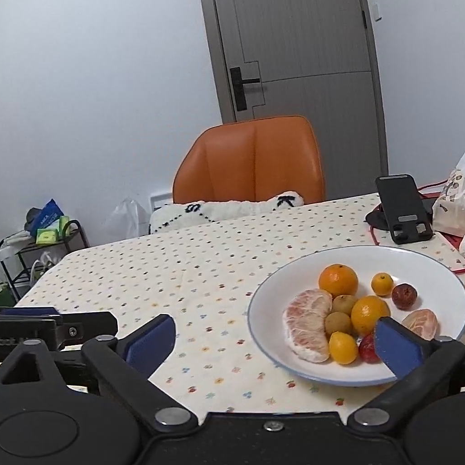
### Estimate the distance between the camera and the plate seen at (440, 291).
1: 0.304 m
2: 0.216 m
1

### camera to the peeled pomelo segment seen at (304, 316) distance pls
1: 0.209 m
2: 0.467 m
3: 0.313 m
3

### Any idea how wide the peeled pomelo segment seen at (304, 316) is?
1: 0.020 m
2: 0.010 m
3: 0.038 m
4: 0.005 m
3

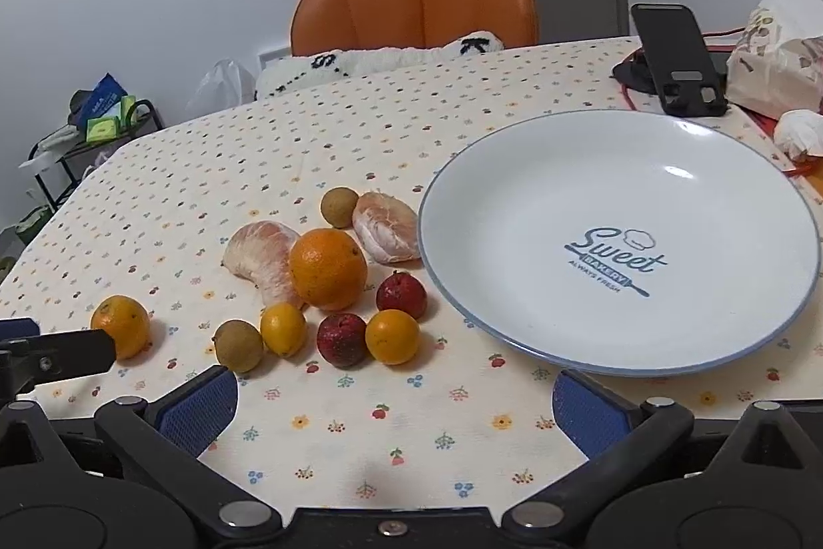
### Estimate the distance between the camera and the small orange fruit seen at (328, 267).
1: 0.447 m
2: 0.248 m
2

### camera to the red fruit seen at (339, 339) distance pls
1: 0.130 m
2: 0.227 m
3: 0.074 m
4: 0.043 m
2

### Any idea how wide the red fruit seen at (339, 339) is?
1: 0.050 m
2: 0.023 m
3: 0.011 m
2

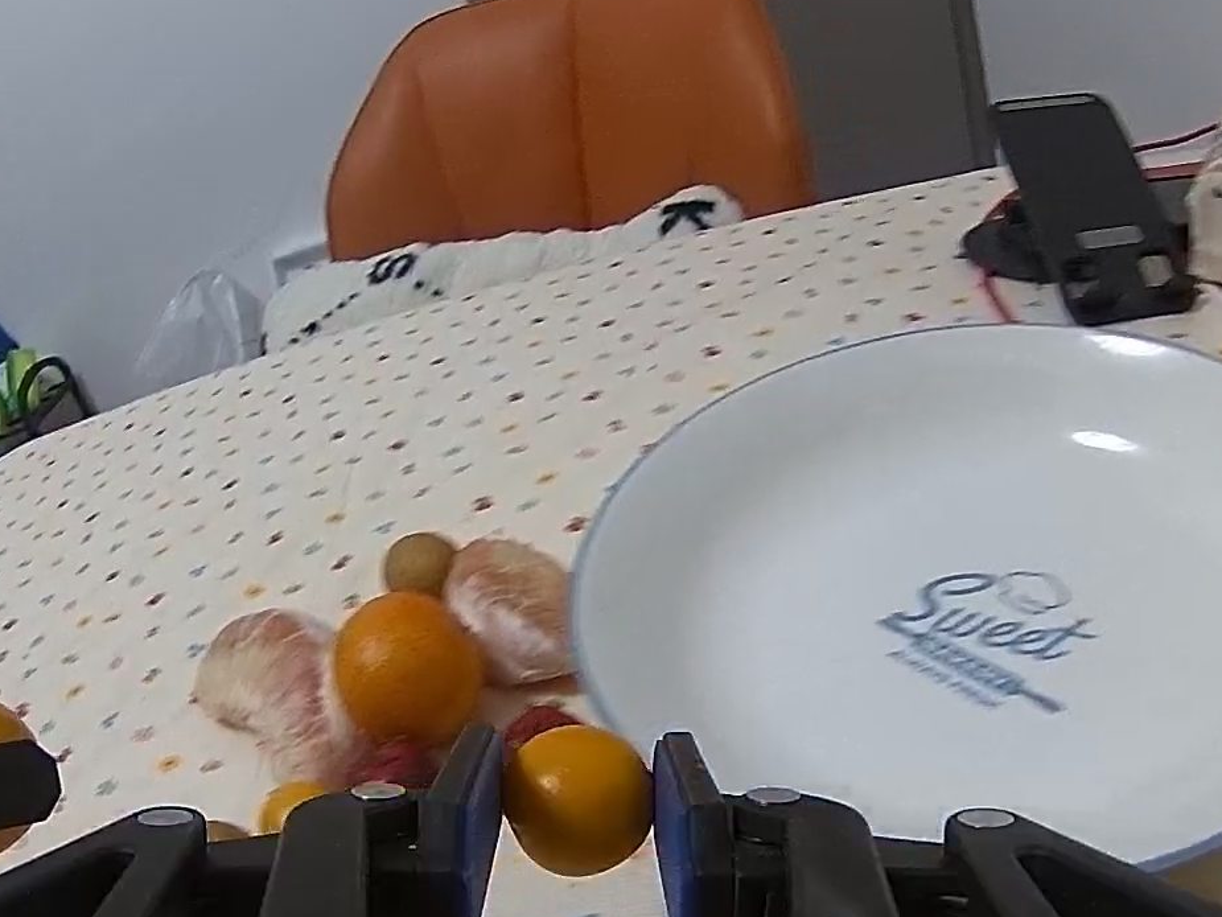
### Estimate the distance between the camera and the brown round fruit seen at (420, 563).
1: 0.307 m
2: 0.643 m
1

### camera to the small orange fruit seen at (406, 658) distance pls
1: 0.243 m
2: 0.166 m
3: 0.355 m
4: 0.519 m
1

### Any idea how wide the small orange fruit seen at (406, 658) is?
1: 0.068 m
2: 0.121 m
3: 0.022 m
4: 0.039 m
4

